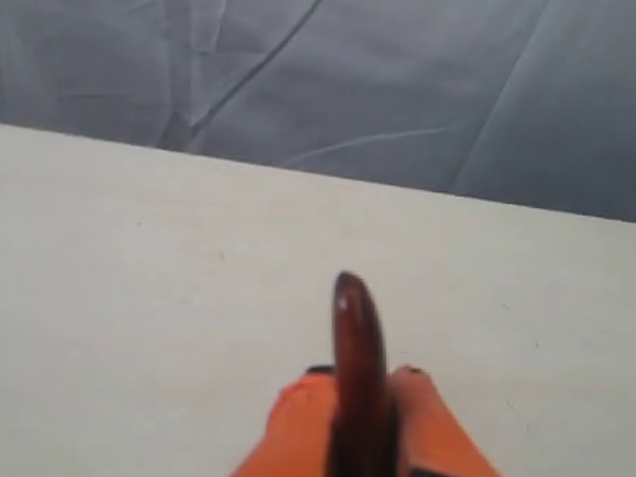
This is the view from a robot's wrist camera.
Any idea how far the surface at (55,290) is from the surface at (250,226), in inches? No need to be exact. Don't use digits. five inches
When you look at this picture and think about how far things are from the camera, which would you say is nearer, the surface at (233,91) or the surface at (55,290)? the surface at (55,290)
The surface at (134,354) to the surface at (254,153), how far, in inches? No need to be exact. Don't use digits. twelve inches
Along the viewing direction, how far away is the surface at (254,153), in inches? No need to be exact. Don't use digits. twenty-four inches
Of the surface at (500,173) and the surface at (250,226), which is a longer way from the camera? the surface at (500,173)
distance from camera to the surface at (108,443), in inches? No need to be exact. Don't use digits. twelve inches
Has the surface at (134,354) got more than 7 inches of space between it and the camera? yes
